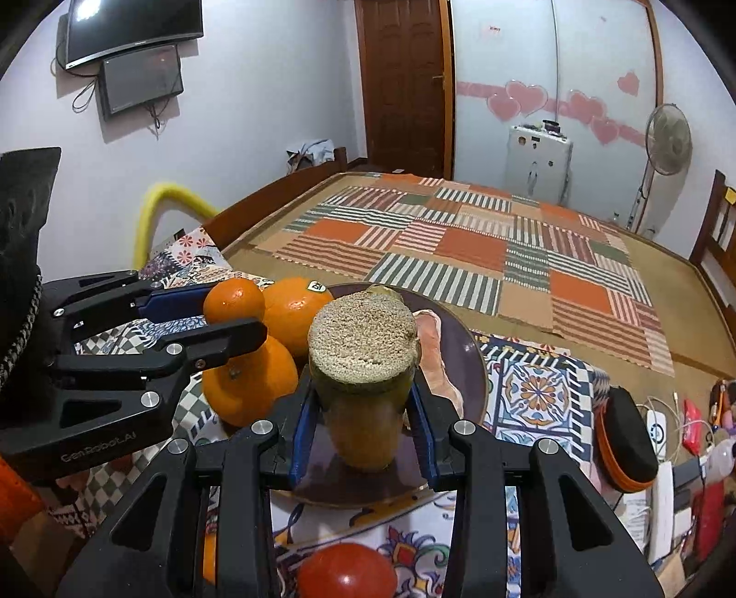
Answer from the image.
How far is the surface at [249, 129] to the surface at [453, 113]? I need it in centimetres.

130cm

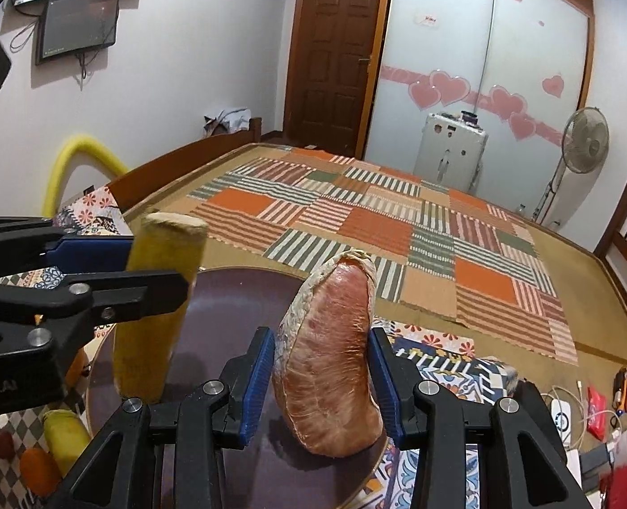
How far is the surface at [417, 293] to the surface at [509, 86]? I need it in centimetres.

177cm

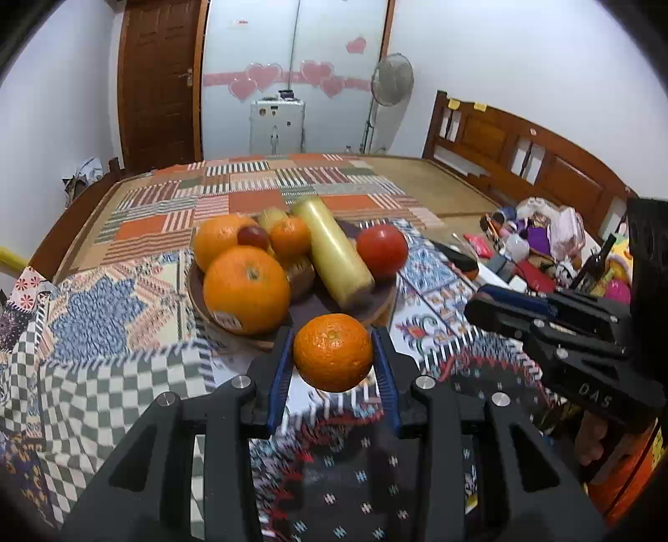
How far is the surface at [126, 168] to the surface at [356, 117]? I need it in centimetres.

238cm

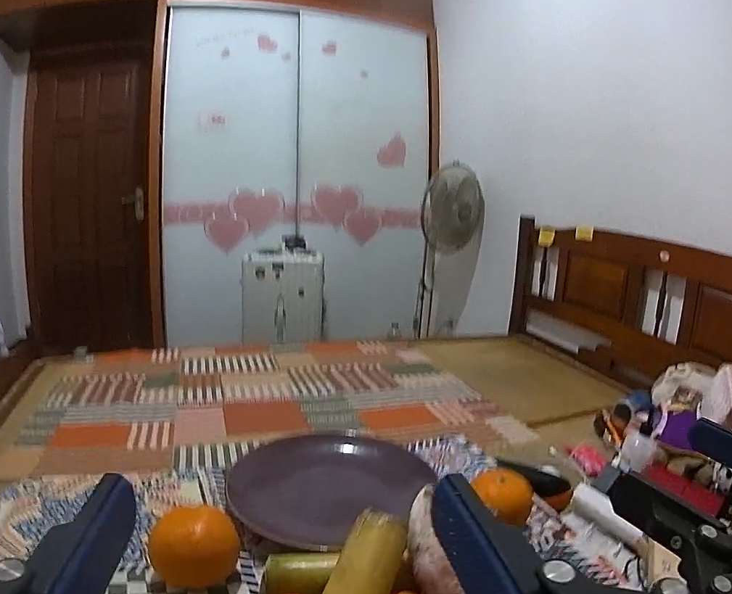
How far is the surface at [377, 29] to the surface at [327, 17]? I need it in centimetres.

30cm

